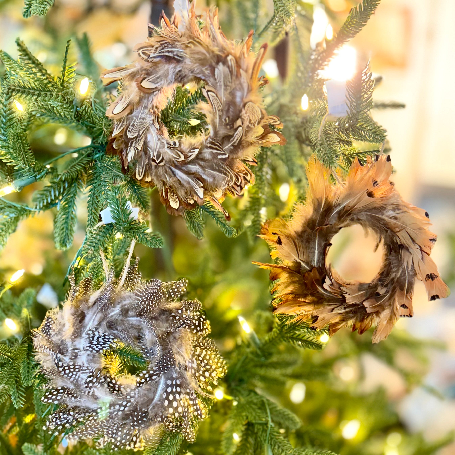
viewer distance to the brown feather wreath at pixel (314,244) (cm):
36
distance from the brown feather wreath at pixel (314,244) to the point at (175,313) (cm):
10
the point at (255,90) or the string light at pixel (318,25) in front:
point at (255,90)
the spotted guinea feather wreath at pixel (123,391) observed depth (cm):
38
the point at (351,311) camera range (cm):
37
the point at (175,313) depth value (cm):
39
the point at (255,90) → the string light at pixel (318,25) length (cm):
12
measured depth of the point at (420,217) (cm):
35
